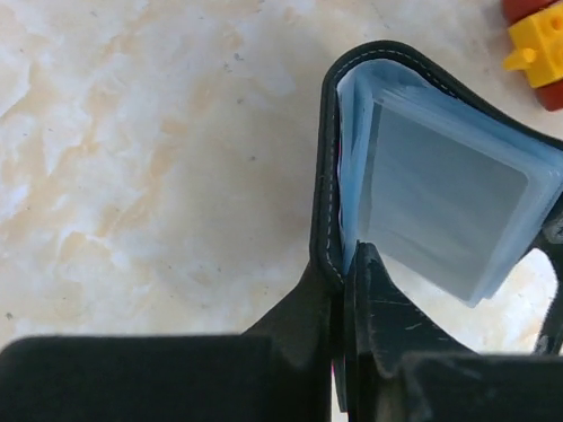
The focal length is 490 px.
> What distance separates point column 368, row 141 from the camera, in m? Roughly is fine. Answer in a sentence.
The estimated depth of point column 368, row 141 from the camera is 0.15 m.
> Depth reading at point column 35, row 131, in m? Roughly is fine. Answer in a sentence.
Seen from the camera, point column 35, row 131 lies at a depth of 0.21 m.
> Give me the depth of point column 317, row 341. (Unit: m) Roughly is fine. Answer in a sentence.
The estimated depth of point column 317, row 341 from the camera is 0.08 m.
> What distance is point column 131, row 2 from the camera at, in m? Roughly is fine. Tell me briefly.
The camera depth at point column 131, row 2 is 0.21 m.
